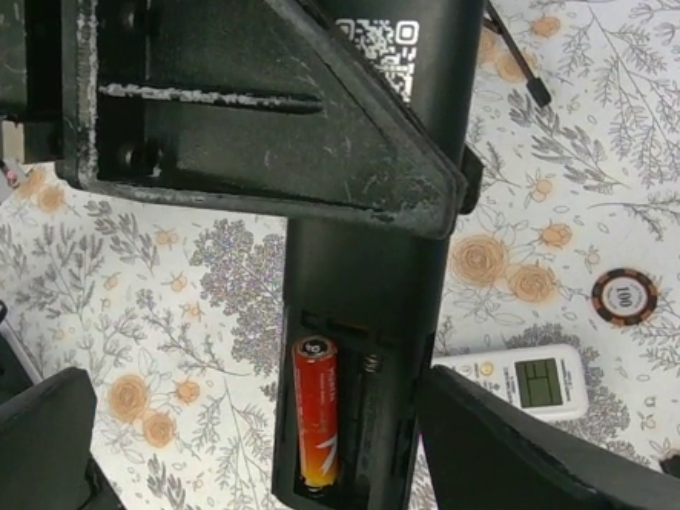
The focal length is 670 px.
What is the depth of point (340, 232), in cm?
15.4
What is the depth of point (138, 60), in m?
0.151
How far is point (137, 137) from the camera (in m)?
0.158
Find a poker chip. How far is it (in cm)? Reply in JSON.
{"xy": [623, 294], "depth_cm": 44.5}
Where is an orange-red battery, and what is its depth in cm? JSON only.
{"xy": [312, 351], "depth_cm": 16.2}
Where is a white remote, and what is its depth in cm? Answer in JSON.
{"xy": [534, 378], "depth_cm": 43.4}
